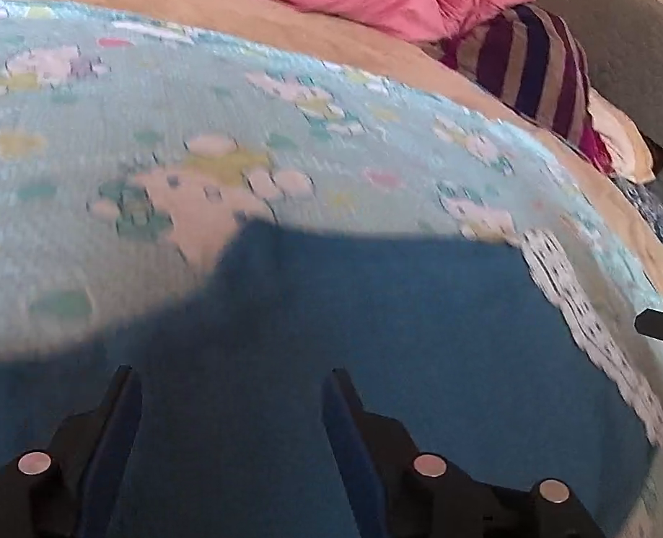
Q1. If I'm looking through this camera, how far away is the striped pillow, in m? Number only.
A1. 0.862

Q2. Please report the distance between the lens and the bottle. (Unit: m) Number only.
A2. Bottle not found

